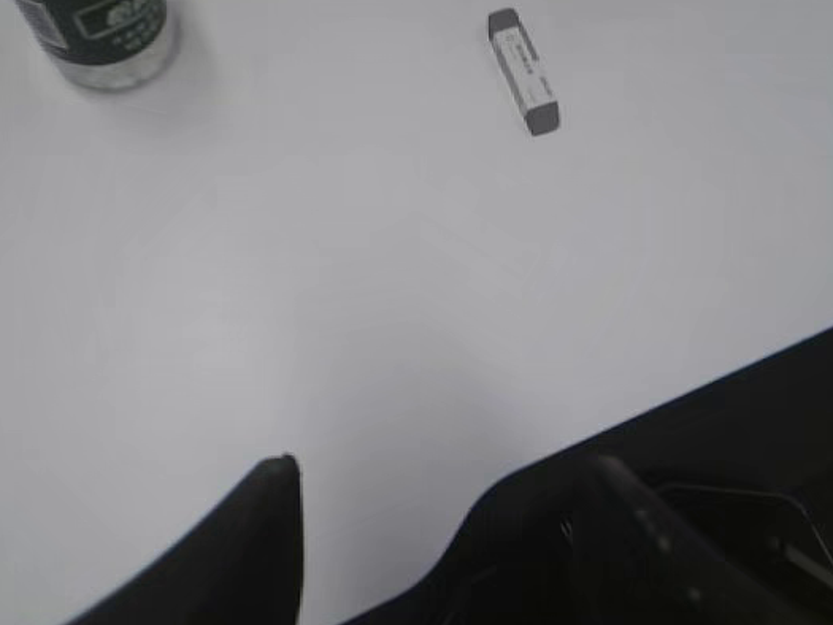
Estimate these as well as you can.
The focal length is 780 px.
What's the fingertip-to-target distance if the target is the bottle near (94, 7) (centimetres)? 27.6 centimeters
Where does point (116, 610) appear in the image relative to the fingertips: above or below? below
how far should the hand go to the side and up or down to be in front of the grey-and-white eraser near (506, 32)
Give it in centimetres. 3.7 centimeters to the right, 6.2 centimeters up
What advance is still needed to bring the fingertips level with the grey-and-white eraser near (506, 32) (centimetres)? 30.8 centimeters
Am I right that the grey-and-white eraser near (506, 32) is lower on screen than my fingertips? no
